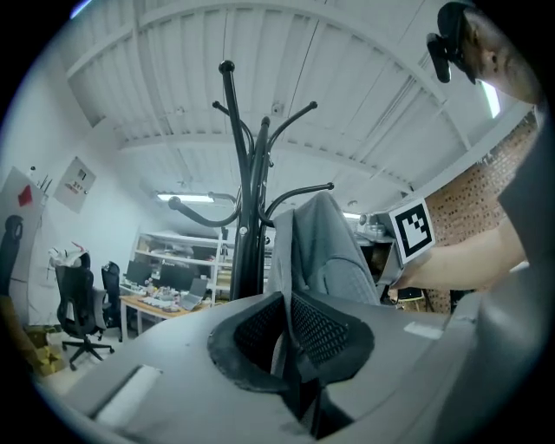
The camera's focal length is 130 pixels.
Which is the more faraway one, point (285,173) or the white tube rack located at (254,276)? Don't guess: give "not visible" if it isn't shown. not visible
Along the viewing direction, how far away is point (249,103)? 1.095 meters
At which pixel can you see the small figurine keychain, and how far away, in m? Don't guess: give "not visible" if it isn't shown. not visible
